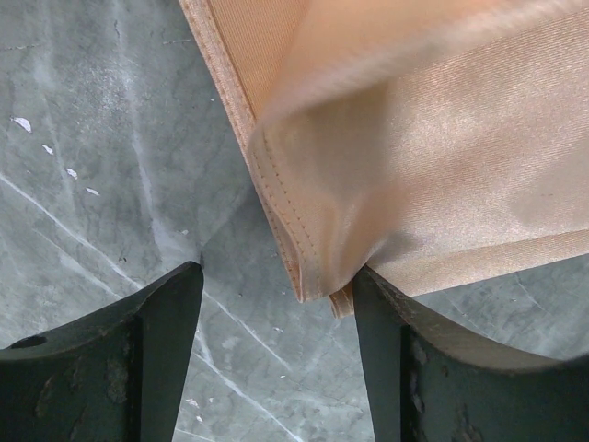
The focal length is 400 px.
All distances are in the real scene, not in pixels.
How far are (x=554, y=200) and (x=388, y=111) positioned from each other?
61 millimetres

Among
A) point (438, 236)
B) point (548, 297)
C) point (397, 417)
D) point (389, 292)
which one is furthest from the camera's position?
point (548, 297)

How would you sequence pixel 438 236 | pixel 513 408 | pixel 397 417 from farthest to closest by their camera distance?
pixel 438 236, pixel 397 417, pixel 513 408

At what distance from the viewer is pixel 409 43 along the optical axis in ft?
0.35

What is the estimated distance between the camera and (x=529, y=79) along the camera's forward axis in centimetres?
11.2

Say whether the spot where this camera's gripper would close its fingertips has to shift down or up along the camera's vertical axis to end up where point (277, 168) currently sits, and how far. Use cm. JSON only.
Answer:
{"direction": "up", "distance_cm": 3.5}

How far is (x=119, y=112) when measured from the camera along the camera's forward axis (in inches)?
5.00

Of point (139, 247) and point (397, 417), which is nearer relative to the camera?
point (397, 417)

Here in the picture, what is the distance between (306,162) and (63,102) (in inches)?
3.18

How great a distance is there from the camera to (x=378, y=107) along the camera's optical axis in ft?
0.39

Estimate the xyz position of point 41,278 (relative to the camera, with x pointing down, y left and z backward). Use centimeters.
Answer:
(2.4, 10.5, -16.2)

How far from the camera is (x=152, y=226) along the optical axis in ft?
0.48

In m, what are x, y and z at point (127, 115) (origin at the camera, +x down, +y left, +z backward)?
(-0.034, 0.054, -0.127)

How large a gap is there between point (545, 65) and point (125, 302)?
0.13 meters

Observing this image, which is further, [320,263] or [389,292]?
[320,263]

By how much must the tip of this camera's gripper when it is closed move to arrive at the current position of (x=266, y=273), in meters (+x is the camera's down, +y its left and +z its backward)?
(0.002, 0.004, -0.006)

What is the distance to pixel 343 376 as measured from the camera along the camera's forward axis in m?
0.18

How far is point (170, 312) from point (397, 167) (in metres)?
0.08

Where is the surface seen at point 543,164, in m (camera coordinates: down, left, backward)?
(-0.017, -0.077, -0.122)

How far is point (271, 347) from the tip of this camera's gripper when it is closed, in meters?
0.04

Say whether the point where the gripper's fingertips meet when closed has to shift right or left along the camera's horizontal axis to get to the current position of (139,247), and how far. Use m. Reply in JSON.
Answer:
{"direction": "left", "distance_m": 0.053}

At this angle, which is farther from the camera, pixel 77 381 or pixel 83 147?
pixel 83 147

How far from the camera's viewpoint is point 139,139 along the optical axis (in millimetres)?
131

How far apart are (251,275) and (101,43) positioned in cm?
9.3

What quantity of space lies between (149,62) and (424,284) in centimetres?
12.1

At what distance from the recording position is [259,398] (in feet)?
0.63

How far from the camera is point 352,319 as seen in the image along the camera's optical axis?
0.16 m
